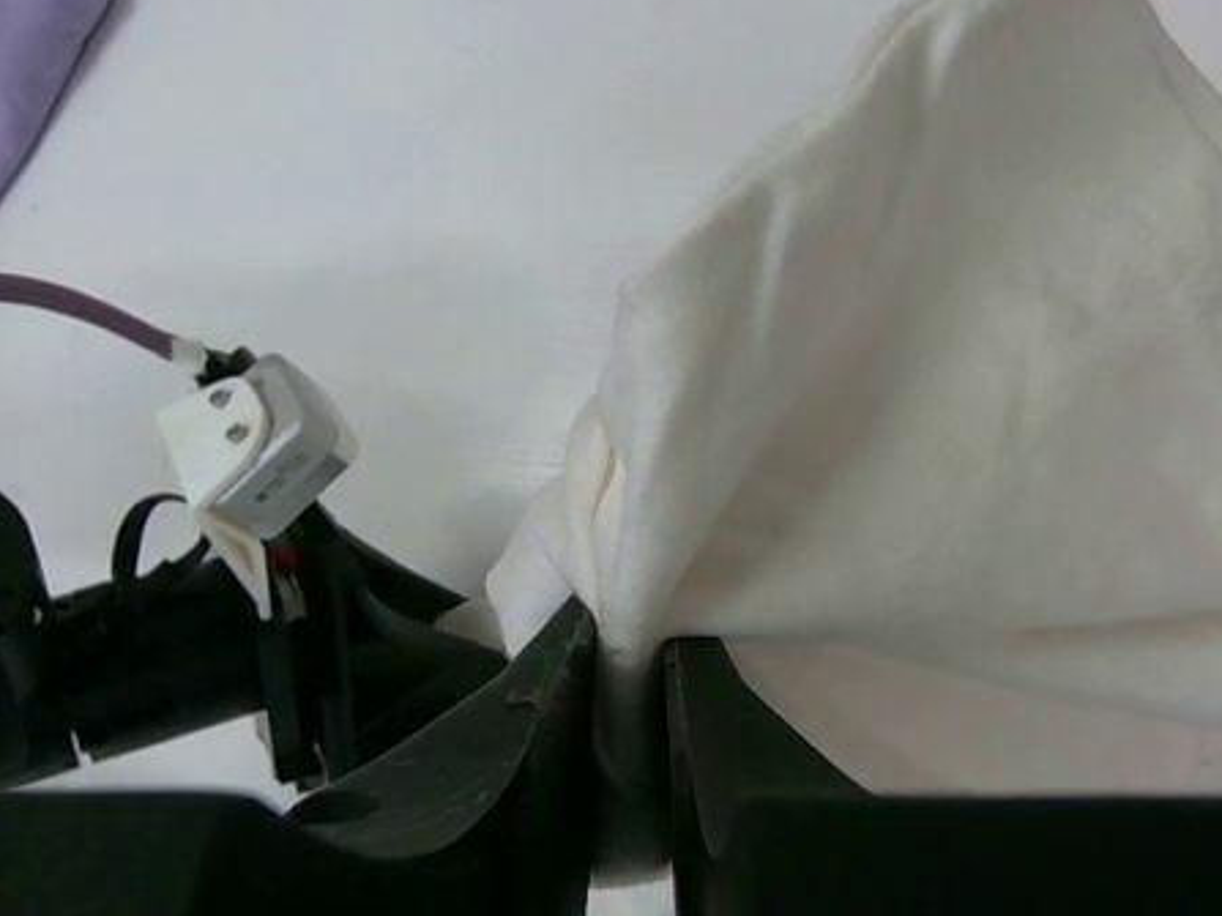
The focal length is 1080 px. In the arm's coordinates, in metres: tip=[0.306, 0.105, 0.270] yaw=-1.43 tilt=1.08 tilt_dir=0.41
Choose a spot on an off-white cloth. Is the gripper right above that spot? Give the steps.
Off-white cloth: pixel (990, 397)
Where the gripper would land: (995, 623)
Gap right in the image ≈ 0.046 m
Gap up in the image ≈ 0.030 m
Image right, in the arm's axes = (cos(yaw), sin(yaw)) = (cos(-1.43), sin(-1.43)) = (0.140, -0.990)
Image up, in the arm's axes = (-sin(yaw), cos(yaw)) = (0.990, 0.140)
Move = gap right × image right + gap up × image up = 0.046 × (0.140, -0.990) + 0.030 × (0.990, 0.140) = (0.036, -0.041) m
Goal = tip + move = (0.306, 0.105) + (0.036, -0.041) = (0.342, 0.064) m
Length of the move = √(0.036² + (-0.041)²) = 0.055 m
Lined up (within 0.02 m)? 0.055 ≥ 0.02, so no
